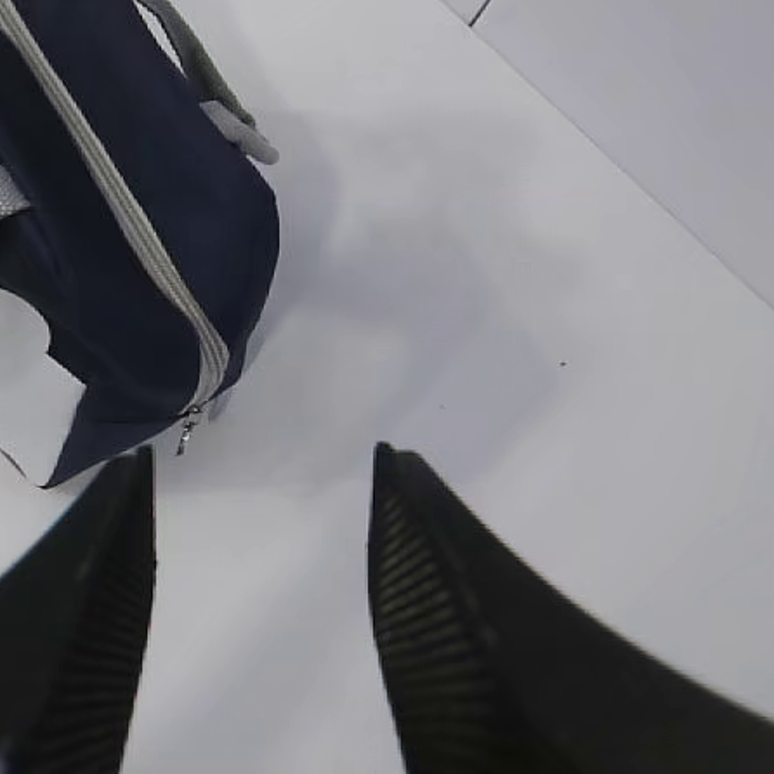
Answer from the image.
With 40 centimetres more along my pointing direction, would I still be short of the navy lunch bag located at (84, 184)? No
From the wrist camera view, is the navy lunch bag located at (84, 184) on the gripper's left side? Yes
